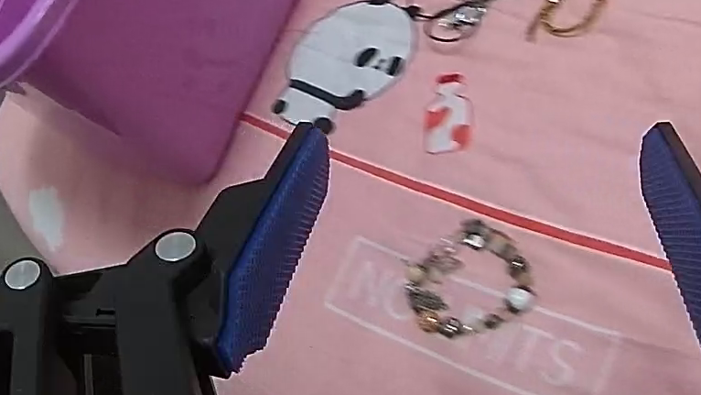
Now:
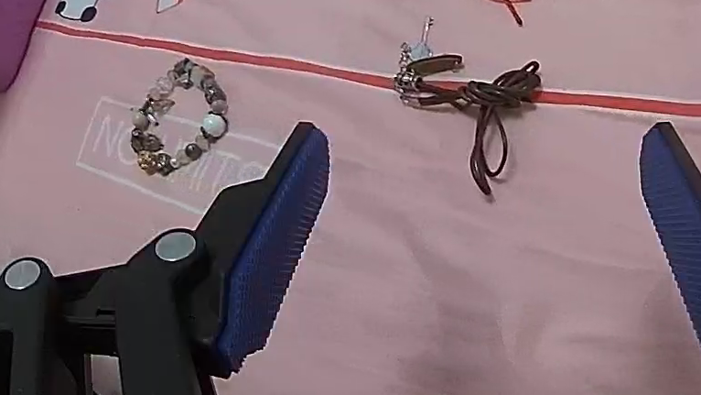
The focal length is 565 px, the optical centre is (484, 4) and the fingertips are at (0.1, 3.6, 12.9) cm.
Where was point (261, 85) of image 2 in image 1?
[579, 267]
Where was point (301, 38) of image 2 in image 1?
[623, 223]
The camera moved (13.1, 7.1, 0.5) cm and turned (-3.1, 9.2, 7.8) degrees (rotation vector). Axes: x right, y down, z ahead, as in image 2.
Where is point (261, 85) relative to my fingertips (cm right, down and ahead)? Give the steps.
In image 1: (579, 267)
Lens distortion: too large to triangulate
Estimated depth ≈ 26.5 cm
Right of the camera ≈ -11.2 cm
Down from the camera ≈ 4.1 cm
From the fingertips = (right, down, depth) - fingertips = (-11.2, 4.1, 26.5) - (0.1, 3.6, 12.9) = (-11.3, 0.5, 13.6) cm
Between the fingers? no
